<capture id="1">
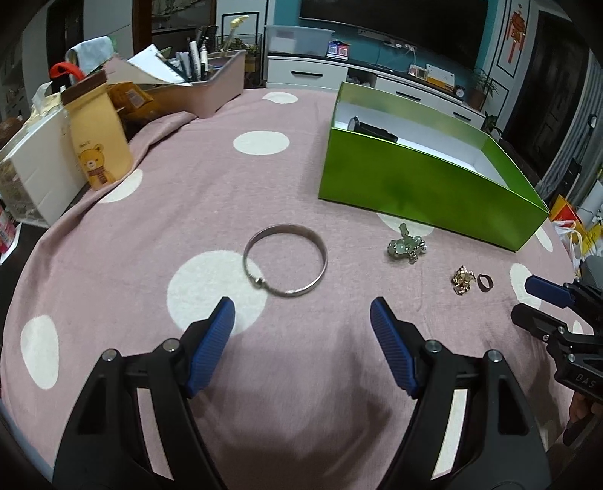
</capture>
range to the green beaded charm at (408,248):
17.1 cm.
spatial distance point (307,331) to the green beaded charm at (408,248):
10.1 cm.
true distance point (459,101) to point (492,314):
220.2 cm.
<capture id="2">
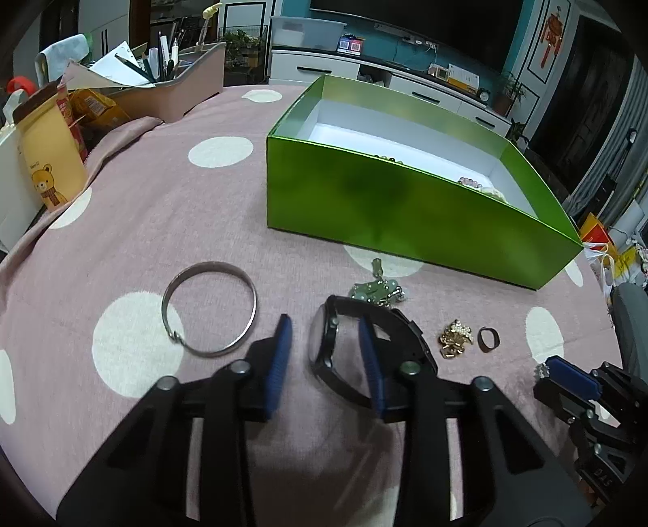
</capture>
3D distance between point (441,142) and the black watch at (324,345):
31.2 cm.
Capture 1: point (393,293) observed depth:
16.2 cm.
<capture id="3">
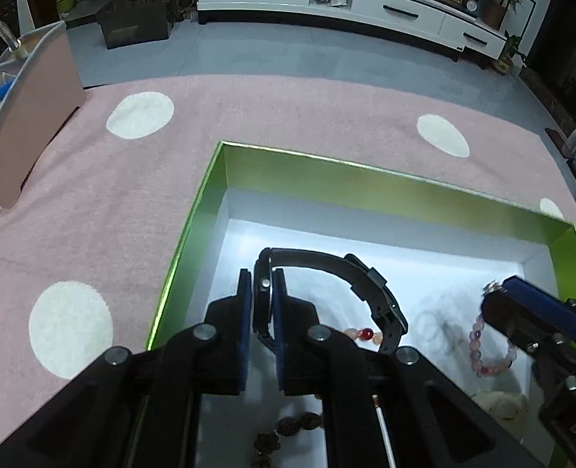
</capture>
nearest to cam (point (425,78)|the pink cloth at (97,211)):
The pink cloth at (97,211).
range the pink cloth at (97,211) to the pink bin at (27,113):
12.7 cm.
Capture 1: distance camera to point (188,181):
21.8 cm.
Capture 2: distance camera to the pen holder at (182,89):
25.7 cm.
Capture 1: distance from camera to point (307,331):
13.9 cm.
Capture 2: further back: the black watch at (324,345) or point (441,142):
Point (441,142).
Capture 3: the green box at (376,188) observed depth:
14.6 cm.
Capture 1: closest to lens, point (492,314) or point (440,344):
Point (440,344).
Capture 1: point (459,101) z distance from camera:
143.3 cm.
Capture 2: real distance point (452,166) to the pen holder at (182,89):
40.5 cm.
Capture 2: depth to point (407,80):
137.5 cm.
